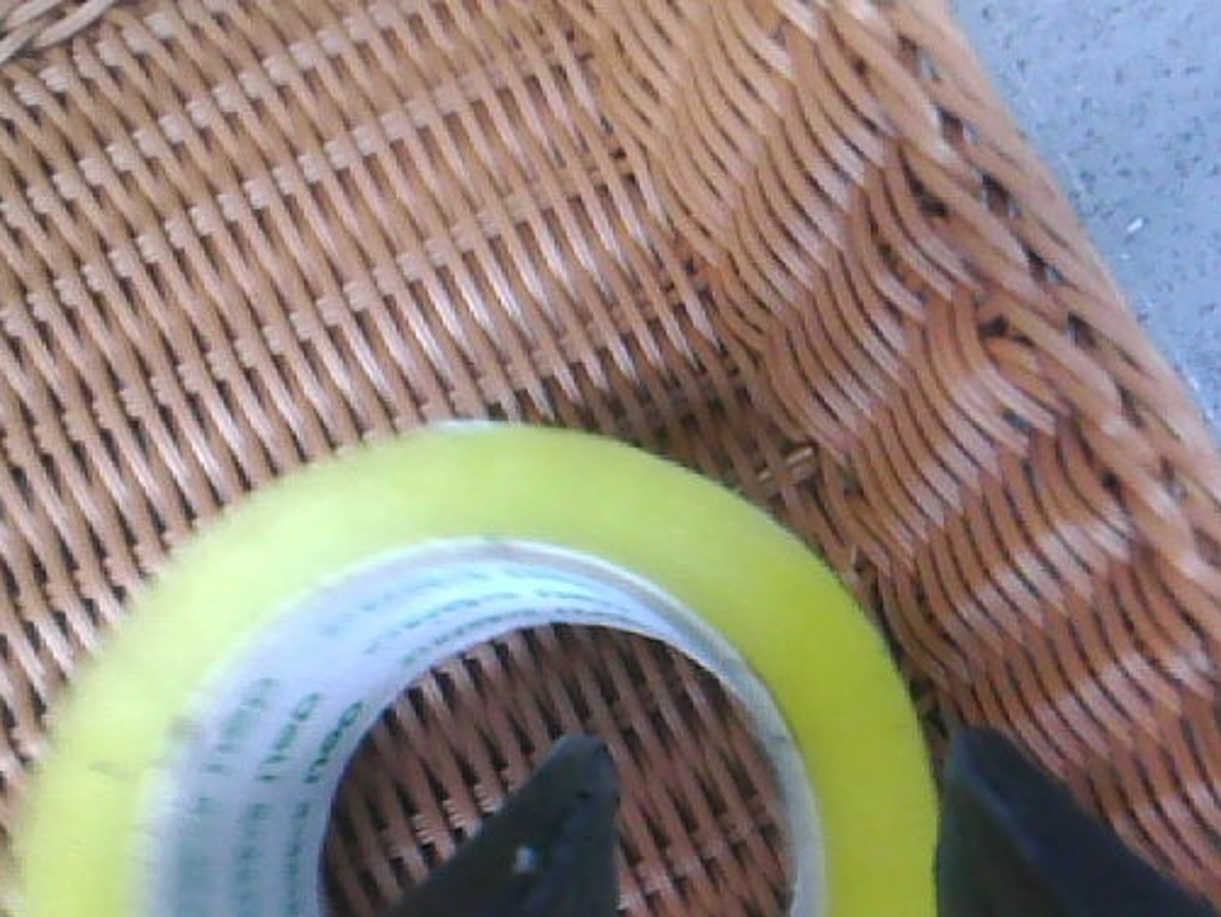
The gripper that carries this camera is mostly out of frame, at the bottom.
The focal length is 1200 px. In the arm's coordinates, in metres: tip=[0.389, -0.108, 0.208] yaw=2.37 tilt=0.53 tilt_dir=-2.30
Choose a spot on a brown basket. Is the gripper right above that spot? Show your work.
Brown basket: at (757, 242)
Going straight down, the gripper lands at: (762, 825)
Error right in the image ≈ -0.004 m
Error up in the image ≈ 0.096 m
Image right, in the arm's axes = (cos(yaw), sin(yaw)) = (cos(2.37), sin(2.37)) = (-0.717, 0.697)
Image up, in the arm's axes = (-sin(yaw), cos(yaw)) = (-0.697, -0.717)
Move = error right · image right + error up · image up = -0.004 · (-0.717, 0.697) + 0.096 · (-0.697, -0.717) = (-0.064, -0.072) m
New position = tip + move = (0.389, -0.108) + (-0.064, -0.072) = (0.325, -0.180) m
Distance to move = √((-0.064)² + (-0.072)²) = 0.096 m
Lined up (within 0.02 m)? 0.096 ≥ 0.02, so no
